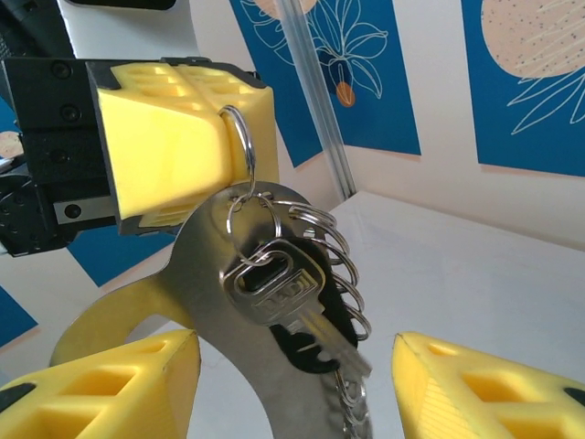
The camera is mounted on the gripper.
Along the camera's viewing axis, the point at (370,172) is 90 cm out.
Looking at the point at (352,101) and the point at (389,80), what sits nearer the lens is the point at (389,80).
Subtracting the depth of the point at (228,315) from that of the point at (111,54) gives 5 cm.
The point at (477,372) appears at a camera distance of 7 cm.
